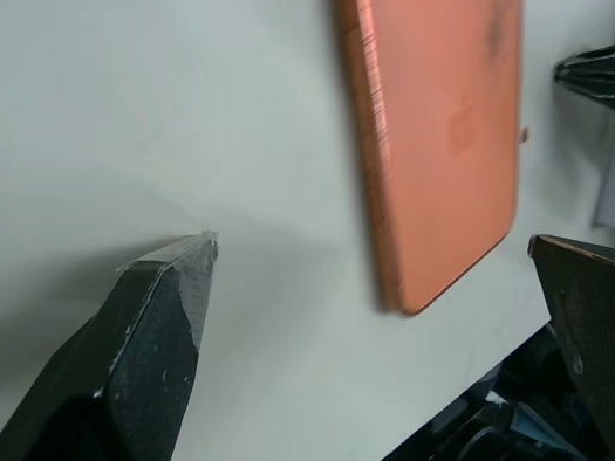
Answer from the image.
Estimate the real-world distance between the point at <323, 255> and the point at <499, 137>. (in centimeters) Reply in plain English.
Looks like 8.4 cm.
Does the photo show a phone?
yep
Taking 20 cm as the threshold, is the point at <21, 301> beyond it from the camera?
nope
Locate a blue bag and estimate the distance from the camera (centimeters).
I don't see the blue bag anywhere in the frame.
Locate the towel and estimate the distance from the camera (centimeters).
I don't see any towel in this image.
